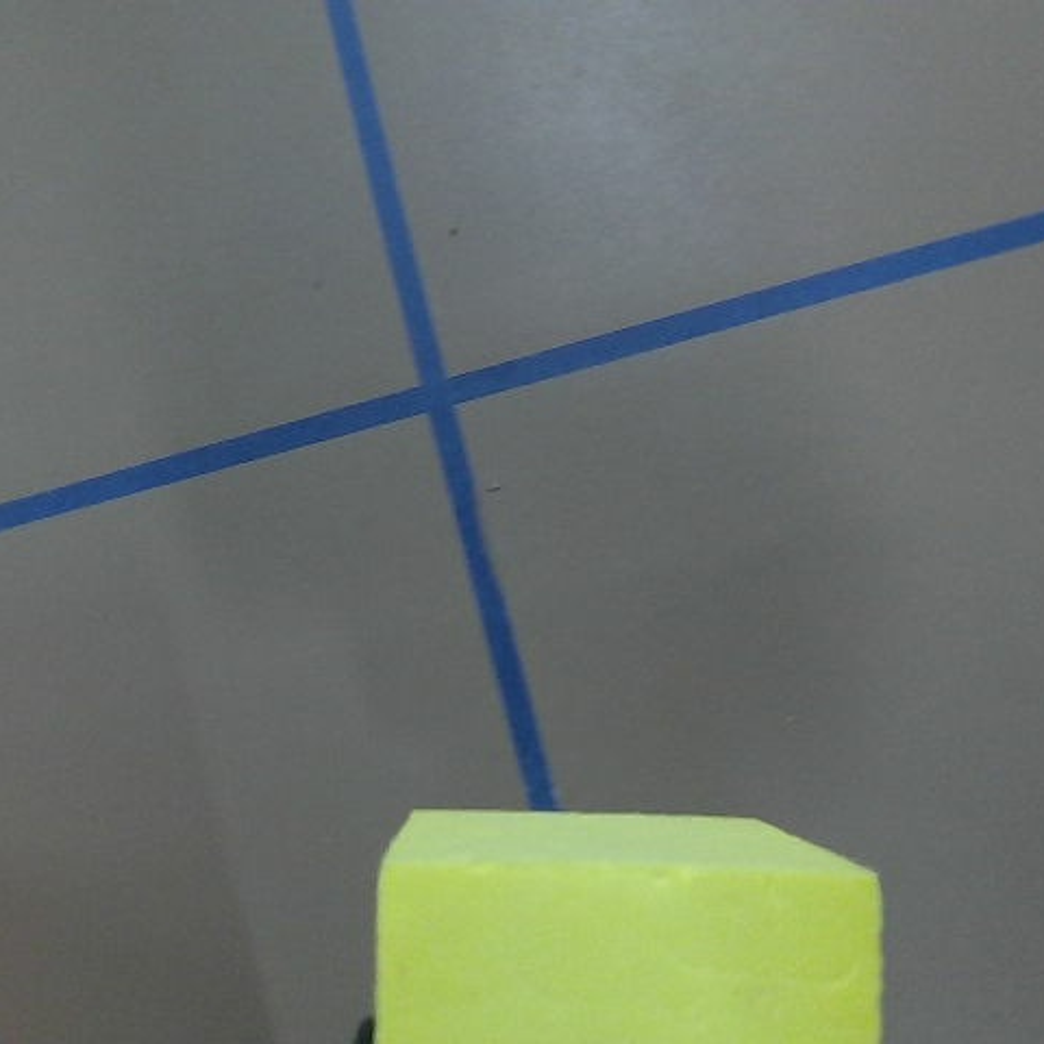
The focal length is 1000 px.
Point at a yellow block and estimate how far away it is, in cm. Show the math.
Position in the image: (529, 925)
Edges: (379, 927), (879, 927)
Apparent size = 879 − 379 = 500 px
Actual size ≈ 5.6 cm
Distance from the camera = focal length × actual size / apparent size = 1000 × 5.6 / 500 = 11.2 cm
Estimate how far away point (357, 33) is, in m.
0.375
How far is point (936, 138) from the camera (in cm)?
34.3
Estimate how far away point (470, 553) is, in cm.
35.2
